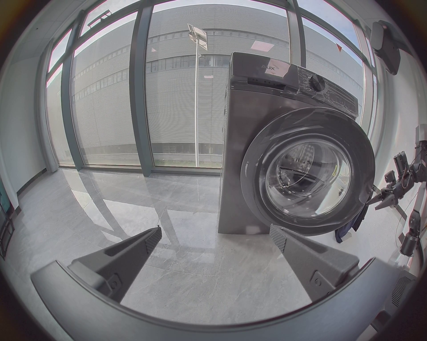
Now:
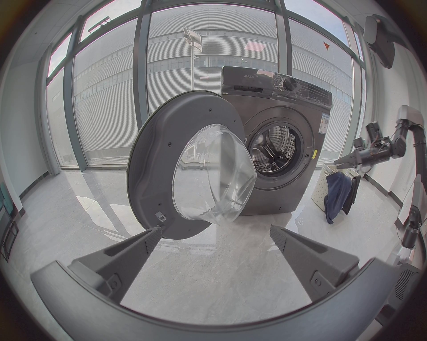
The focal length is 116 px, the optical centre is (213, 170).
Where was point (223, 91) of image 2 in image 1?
[232, 85]
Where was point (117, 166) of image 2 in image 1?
[113, 167]
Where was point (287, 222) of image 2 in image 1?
hidden
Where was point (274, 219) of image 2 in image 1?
hidden
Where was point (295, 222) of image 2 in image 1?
hidden
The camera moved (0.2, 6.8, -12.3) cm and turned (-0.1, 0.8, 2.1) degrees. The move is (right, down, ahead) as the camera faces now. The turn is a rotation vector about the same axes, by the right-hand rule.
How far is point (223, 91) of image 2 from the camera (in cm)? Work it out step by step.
Match in image 1: (232, 85)
Lens distortion: too large to triangulate
Estimated depth ≈ 41.6 cm
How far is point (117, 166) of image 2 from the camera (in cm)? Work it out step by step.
Match in image 1: (113, 167)
Lens distortion: too large to triangulate
Estimated depth ≈ 133.8 cm
